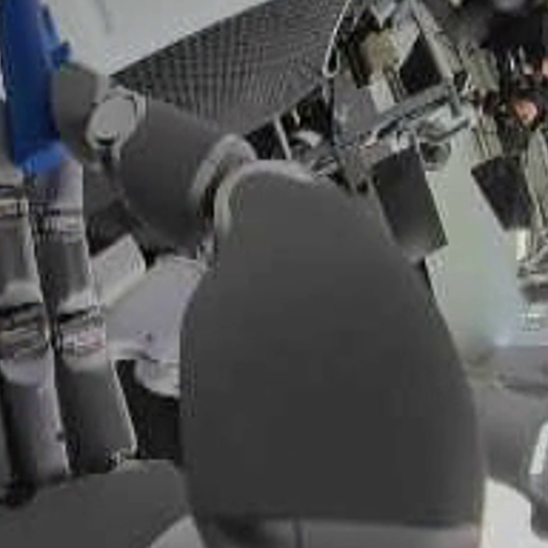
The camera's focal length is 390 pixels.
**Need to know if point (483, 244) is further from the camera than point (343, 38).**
Yes

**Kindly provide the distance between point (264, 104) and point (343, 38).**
Estimated: 0.85 metres.

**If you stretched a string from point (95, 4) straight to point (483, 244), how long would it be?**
The distance is about 3.64 metres.

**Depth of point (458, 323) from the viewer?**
Looks like 3.38 metres.

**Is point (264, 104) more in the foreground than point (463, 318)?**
Yes

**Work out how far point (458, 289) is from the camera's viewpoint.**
Somewhere near 3.33 metres.

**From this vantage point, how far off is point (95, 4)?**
Its depth is about 0.19 metres.

